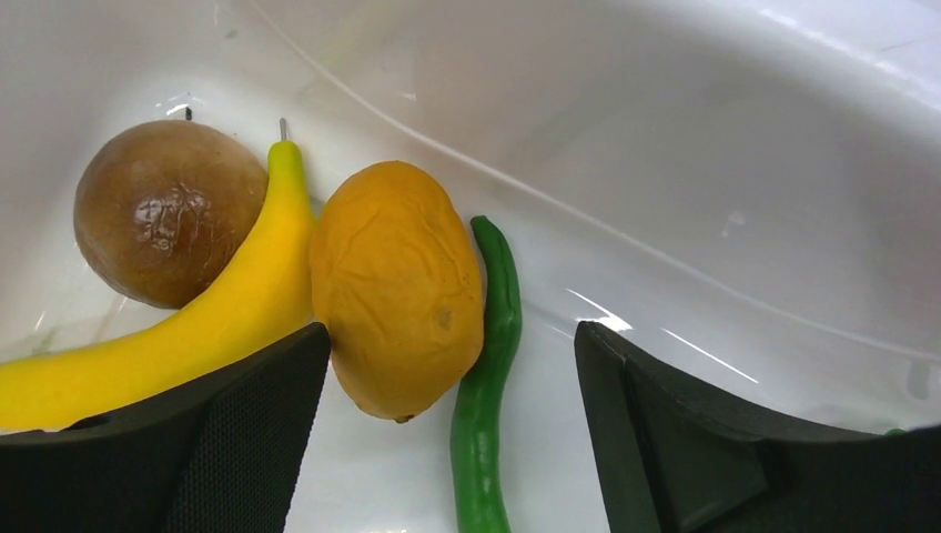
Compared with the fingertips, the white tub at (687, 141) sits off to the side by 10 cm to the right.
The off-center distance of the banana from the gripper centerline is 14 cm to the left.
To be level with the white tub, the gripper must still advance 9 cm.
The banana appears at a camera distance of 17 cm.
